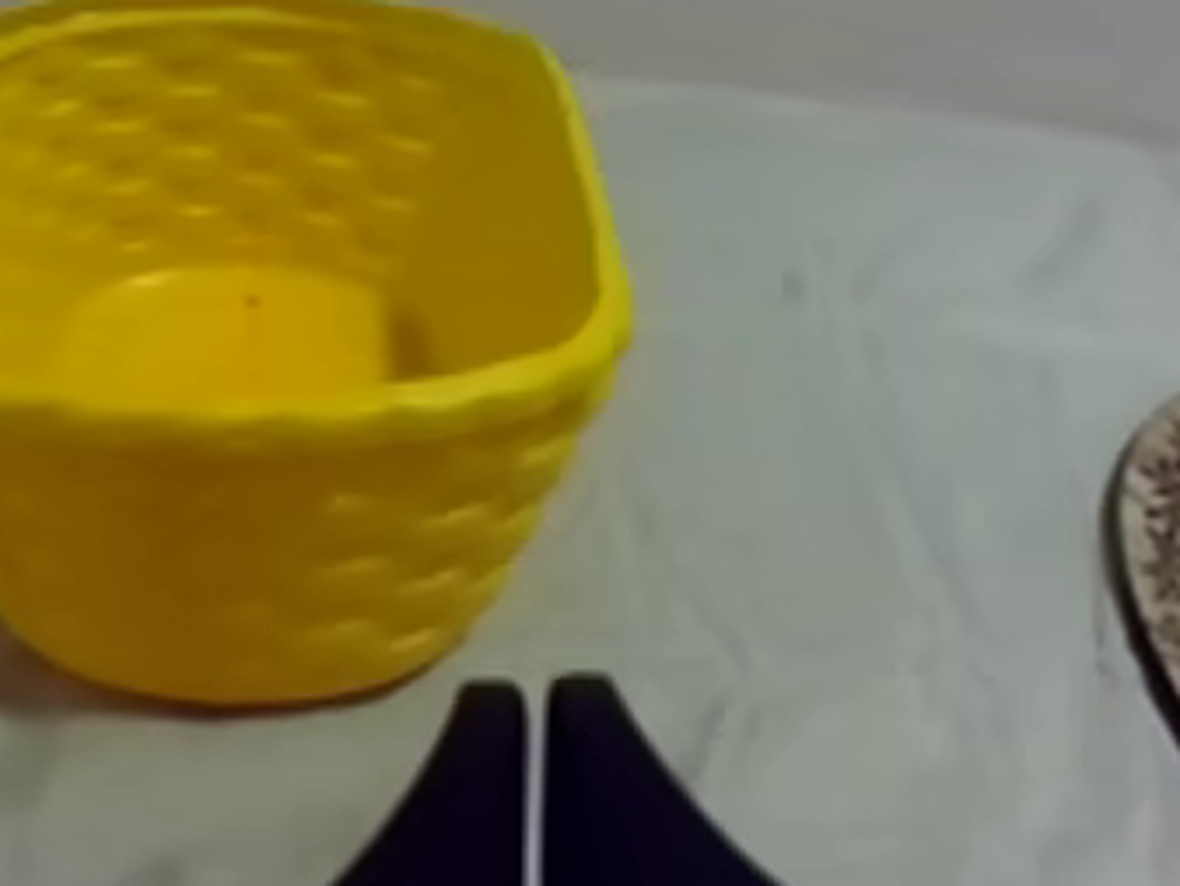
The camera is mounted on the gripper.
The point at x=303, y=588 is 5.8 centimetres above the table.
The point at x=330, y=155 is 5.3 centimetres above the table.
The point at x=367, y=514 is 8.3 centimetres above the table.
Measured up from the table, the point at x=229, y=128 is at 6.2 centimetres.
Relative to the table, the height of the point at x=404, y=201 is 4.0 centimetres.
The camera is 28.5 centimetres above the table.
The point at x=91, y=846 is 0.0 centimetres above the table.
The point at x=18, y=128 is 7.9 centimetres above the table.
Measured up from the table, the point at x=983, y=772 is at 0.0 centimetres.
